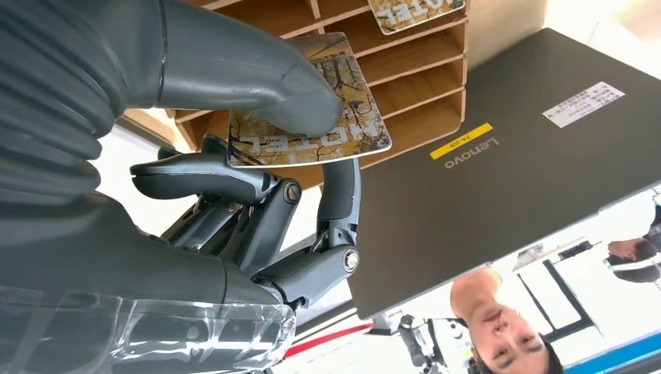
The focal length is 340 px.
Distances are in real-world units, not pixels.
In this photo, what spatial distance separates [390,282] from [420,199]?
0.298ft

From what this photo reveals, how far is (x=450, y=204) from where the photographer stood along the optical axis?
0.334 meters

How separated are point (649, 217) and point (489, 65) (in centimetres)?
205.6

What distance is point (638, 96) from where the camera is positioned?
12.00 inches

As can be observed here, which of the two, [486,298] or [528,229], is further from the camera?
[486,298]

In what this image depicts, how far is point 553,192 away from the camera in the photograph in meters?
0.297

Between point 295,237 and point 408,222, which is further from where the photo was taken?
point 295,237

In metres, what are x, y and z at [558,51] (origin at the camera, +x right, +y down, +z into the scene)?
(0.254, -0.155, 0.368)

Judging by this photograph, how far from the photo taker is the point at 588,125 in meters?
0.313

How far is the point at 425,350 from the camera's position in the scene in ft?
6.860

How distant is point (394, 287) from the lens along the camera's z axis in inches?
12.54

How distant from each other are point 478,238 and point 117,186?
0.366m

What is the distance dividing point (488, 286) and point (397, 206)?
2.139 ft

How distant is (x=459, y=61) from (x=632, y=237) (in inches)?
85.74

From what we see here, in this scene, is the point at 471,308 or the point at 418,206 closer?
the point at 418,206

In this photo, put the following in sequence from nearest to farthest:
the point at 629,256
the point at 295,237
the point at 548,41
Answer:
1. the point at 548,41
2. the point at 295,237
3. the point at 629,256

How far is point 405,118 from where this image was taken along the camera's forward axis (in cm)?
28.8

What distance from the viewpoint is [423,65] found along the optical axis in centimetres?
24.2

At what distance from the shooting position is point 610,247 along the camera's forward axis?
1919mm

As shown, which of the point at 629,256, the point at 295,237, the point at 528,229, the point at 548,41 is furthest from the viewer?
the point at 629,256

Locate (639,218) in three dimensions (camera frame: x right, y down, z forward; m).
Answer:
(1.633, 0.144, 1.749)

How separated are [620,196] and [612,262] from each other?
6.967ft

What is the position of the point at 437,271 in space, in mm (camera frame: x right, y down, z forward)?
(100, 74, 308)
